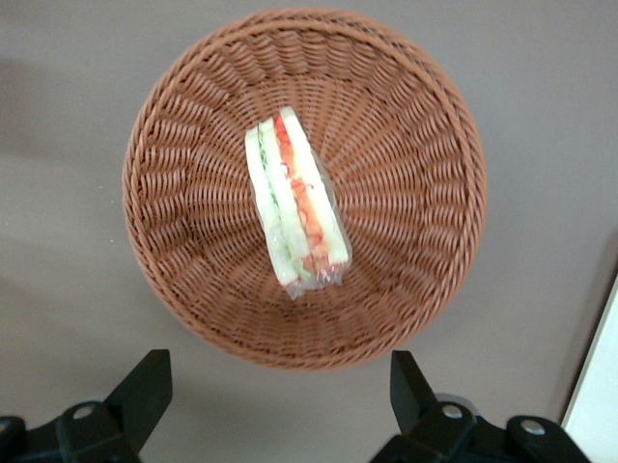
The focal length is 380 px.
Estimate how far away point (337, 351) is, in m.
0.33
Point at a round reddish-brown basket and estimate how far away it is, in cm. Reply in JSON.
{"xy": [384, 118], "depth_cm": 32.4}
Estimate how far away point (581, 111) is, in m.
0.33
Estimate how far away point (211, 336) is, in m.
0.32
